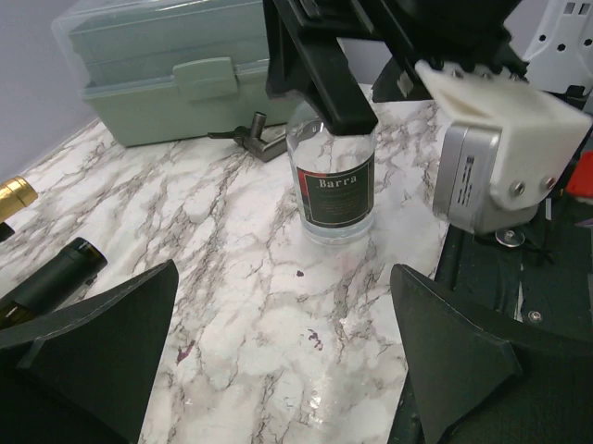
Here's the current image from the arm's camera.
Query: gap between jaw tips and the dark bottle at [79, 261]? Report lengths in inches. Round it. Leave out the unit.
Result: 7
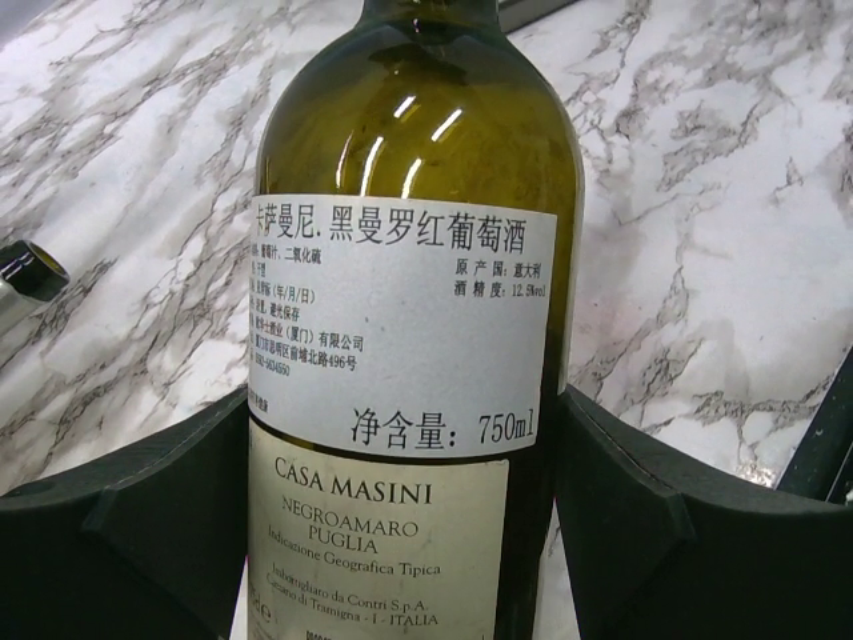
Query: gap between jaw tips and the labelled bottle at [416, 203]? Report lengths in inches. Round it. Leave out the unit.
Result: 3
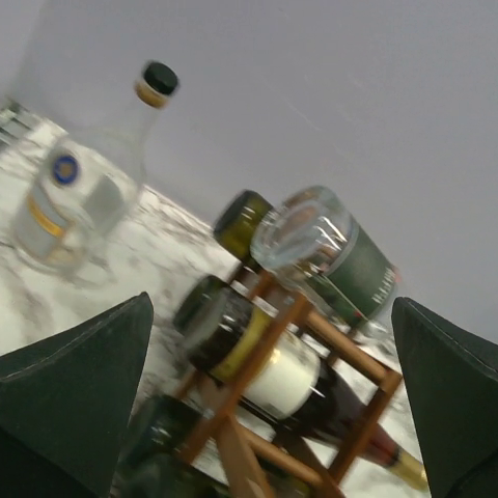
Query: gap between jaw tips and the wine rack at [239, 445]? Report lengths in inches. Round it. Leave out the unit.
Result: 6
